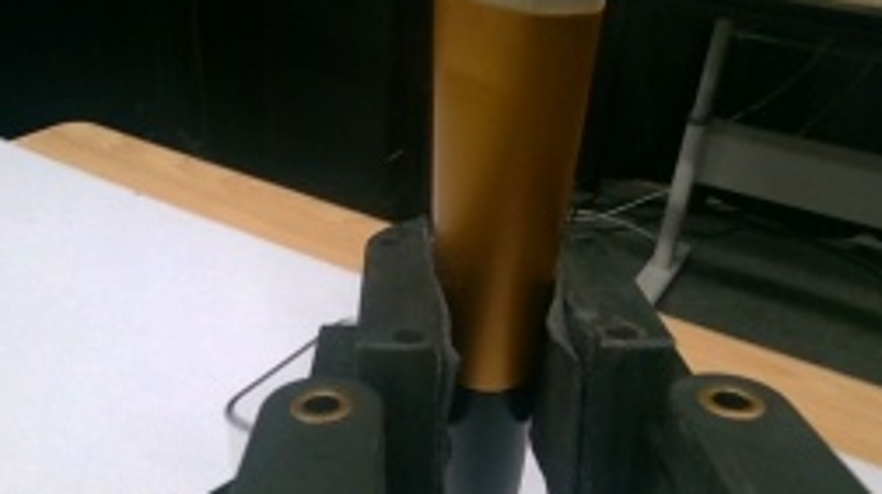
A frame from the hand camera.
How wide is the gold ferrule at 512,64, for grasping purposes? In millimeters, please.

Something like 14 mm.

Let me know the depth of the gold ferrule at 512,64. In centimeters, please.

Estimated at 7.0 cm.

